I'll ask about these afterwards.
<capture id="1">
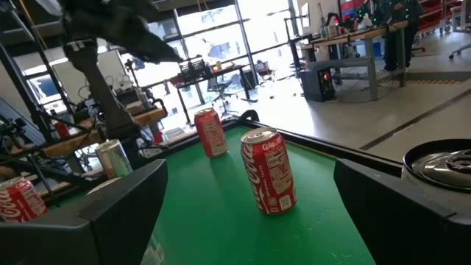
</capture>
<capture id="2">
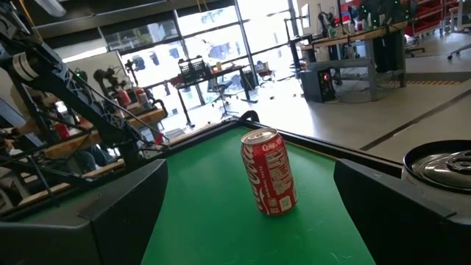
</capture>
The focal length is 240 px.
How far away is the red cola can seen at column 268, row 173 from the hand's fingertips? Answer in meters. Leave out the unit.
0.222
